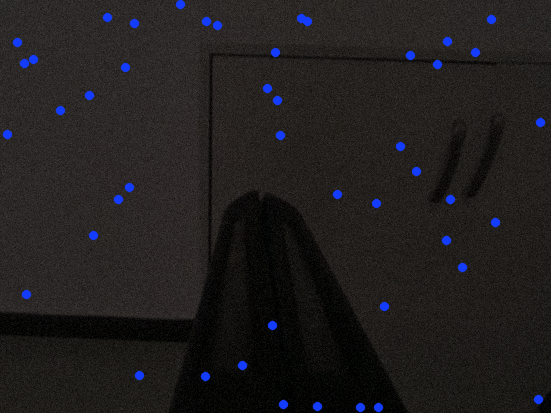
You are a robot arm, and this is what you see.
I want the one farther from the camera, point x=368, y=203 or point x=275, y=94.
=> Point x=368, y=203 is deeper.
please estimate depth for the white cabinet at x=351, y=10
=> The white cabinet at x=351, y=10 sits about 53 cm away.
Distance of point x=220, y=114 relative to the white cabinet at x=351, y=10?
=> roughly 17 cm
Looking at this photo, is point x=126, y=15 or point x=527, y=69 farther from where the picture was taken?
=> Point x=126, y=15 is deeper.
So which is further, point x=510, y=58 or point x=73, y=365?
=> point x=73, y=365
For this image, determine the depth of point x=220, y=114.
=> 48 cm, roughly.
